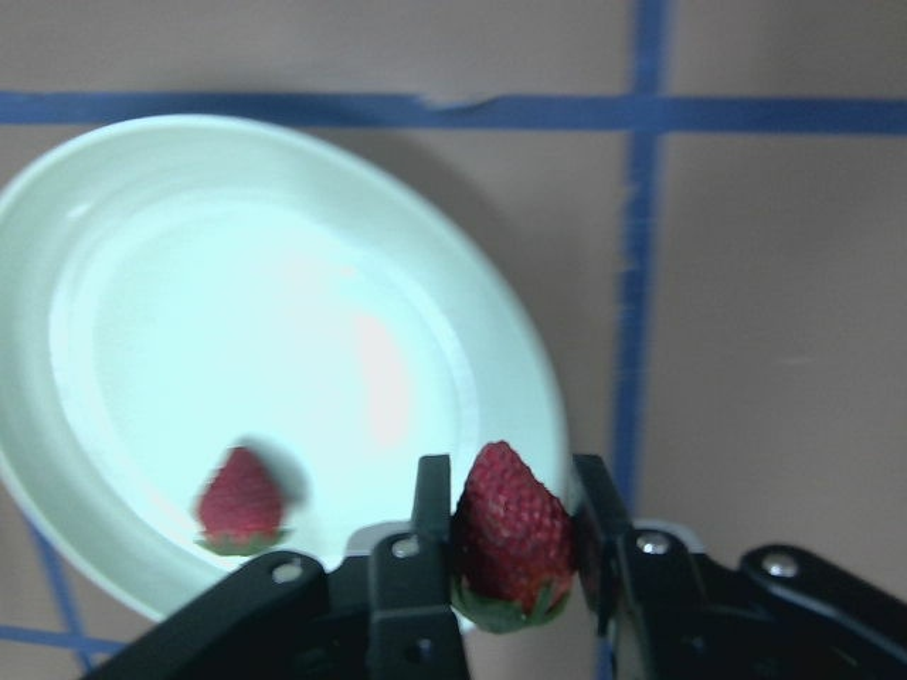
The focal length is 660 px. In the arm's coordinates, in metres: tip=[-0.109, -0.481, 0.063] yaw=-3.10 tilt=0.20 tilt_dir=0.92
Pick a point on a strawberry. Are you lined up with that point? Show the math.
Strawberry: pixel (508, 530)
Spot straight below the gripper: (512, 498)
Gap right in the image ~ 0.000 m
Gap up in the image ~ 0.008 m, after correcting for the viewing angle (in raw pixels, the point is below the landing spot)
Image right, in the arm's axes = (cos(yaw), sin(yaw)) = (cos(-3.10), sin(-3.10)) = (-0.999, -0.042)
Image up, in the arm's axes = (-sin(yaw), cos(yaw)) = (0.042, -0.999)
Move = gap right * image right + gap up * image up = 0.000 * (-0.999, -0.042) + 0.008 * (0.042, -0.999) = (0.000, -0.008) m
New position = tip + move = (-0.109, -0.481) + (0.000, -0.008) = (-0.109, -0.489) m
Length of the move = sqrt(0.000**2 + (-0.008)**2) = 0.008 m
Lined up (within 0.02 m)? 0.008 < 0.02, so yes
